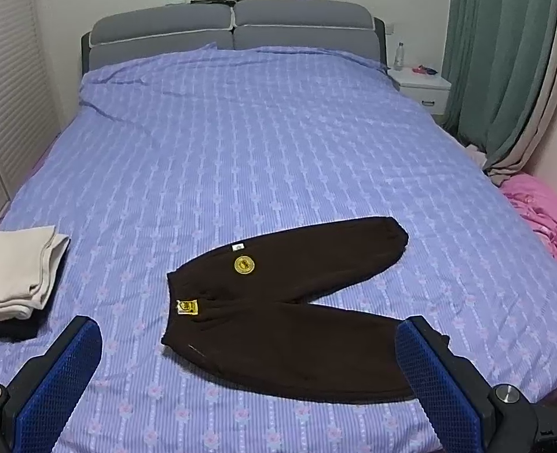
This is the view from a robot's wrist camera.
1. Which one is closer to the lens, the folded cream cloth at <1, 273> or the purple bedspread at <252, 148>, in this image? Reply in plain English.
It looks like the folded cream cloth is nearer.
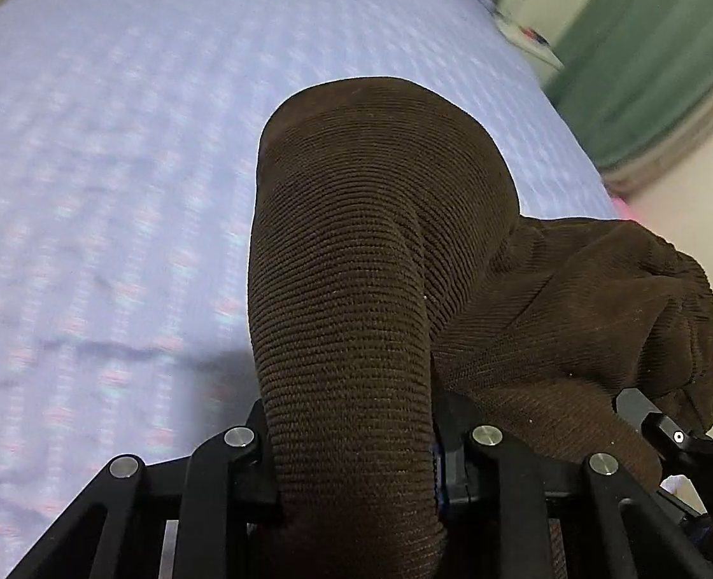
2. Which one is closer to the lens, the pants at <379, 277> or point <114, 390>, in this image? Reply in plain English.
It looks like the pants at <379, 277> is nearer.
